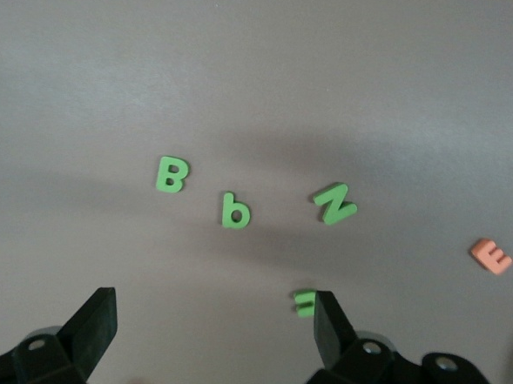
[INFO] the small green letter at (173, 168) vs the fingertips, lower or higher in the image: higher
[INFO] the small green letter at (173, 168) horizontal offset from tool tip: left by 4.7 centimetres
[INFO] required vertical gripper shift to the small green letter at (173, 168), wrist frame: up by 5.9 centimetres
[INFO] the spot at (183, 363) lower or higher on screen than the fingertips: lower
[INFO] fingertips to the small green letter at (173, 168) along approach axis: 14.5 centimetres
